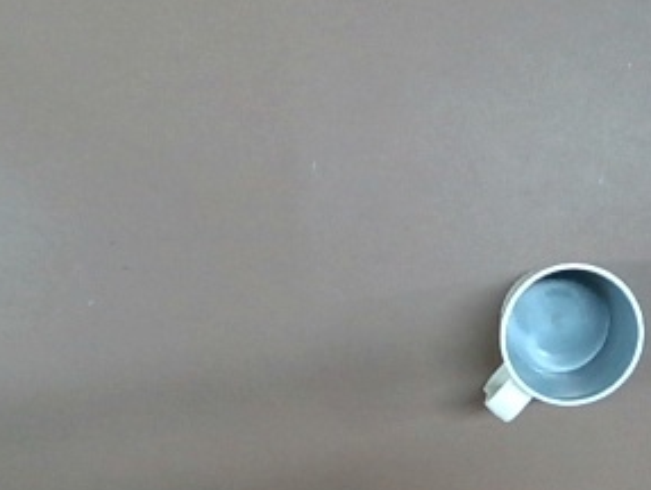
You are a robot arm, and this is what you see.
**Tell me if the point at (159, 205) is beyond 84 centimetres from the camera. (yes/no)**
no

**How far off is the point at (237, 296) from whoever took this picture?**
approximately 62.2 centimetres

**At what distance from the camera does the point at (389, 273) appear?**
approximately 60.3 centimetres

